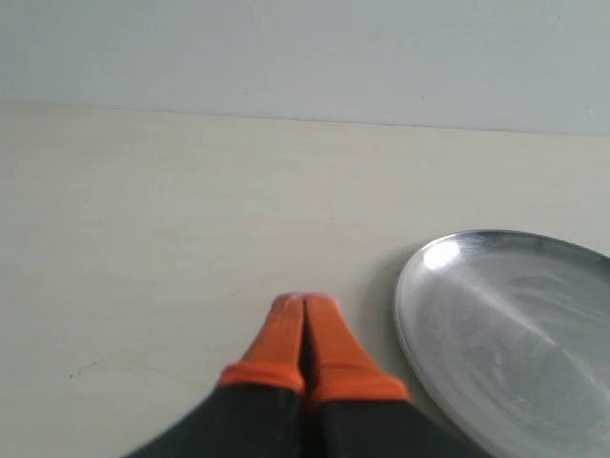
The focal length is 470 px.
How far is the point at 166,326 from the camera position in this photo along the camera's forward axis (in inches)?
13.22

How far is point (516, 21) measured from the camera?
23.68 inches

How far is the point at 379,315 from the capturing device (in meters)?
0.363

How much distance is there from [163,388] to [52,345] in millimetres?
84

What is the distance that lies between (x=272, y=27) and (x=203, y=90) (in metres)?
0.124

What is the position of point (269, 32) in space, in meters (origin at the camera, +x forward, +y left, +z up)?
(0.593, 0.042, 0.220)

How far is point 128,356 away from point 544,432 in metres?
0.268

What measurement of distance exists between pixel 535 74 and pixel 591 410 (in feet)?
1.560

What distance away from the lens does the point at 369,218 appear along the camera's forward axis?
0.472m

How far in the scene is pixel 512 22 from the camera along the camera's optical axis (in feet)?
1.975

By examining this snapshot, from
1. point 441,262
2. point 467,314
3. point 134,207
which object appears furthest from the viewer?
point 134,207

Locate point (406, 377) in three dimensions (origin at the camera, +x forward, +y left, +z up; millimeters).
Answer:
(316, -69, -113)

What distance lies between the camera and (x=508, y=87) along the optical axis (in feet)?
2.138

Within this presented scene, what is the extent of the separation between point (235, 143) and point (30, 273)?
0.935ft

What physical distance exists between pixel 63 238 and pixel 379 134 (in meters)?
0.416

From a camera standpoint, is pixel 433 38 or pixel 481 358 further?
pixel 433 38

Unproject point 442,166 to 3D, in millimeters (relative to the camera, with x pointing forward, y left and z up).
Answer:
(584, -173, 51)

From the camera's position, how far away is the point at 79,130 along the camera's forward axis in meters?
0.578

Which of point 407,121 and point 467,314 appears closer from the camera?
point 467,314

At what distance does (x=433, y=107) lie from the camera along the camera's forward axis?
663 millimetres

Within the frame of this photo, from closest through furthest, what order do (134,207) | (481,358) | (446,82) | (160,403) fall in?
(160,403) < (481,358) < (134,207) < (446,82)

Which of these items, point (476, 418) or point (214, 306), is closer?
point (476, 418)

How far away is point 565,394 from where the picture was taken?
317 millimetres
